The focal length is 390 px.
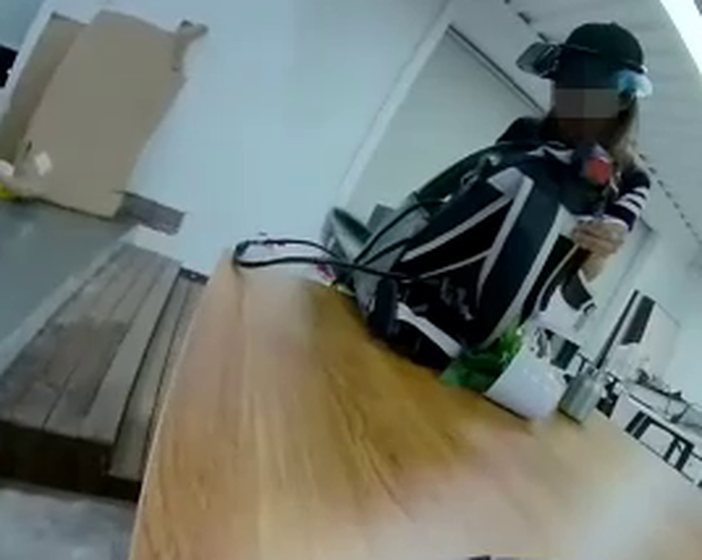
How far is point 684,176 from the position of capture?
3.035 meters

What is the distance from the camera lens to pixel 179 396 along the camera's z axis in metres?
0.290

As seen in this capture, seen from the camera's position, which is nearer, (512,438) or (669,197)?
(512,438)

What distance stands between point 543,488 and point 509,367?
21.0 centimetres

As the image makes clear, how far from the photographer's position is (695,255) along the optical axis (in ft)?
12.484

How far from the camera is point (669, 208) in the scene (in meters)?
3.624

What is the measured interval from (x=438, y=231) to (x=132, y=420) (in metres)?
1.190

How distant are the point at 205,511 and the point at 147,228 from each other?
3001mm

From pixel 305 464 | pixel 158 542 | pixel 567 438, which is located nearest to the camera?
pixel 158 542

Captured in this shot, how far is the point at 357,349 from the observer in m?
0.539

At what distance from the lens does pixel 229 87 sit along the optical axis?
277.7cm

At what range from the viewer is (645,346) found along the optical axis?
3607mm

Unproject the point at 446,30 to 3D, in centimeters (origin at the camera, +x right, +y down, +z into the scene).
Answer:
(63.6, -205.3, 301.0)

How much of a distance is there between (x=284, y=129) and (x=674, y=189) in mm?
3904

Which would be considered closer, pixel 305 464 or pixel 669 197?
pixel 305 464

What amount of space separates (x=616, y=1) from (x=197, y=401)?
311.7 centimetres

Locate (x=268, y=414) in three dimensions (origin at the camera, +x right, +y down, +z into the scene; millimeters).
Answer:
(-68, 103, 311)

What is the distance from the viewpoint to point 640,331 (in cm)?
364.8

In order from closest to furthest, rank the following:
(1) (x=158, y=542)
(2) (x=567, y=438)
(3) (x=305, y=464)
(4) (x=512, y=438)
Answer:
(1) (x=158, y=542) → (3) (x=305, y=464) → (4) (x=512, y=438) → (2) (x=567, y=438)

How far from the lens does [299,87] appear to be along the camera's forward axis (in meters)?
2.872

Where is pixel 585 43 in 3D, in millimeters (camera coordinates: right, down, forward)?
(426, -508, 671)

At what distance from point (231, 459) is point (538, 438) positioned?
0.425m
